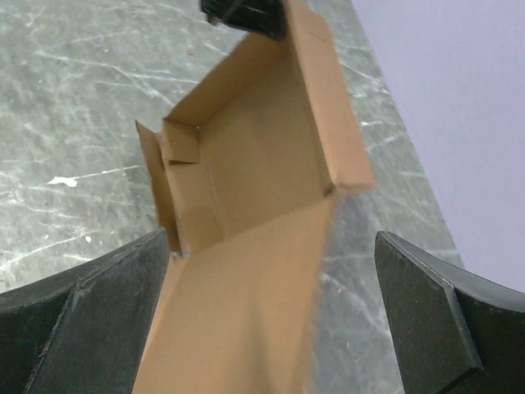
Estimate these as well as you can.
Is the box at (x=256, y=156) rightward of where the gripper currently is? (yes/no) No.
how much further does the gripper need to advance to be level with the box at (x=256, y=156)
I need it in centimeters. Something like 24.6cm.
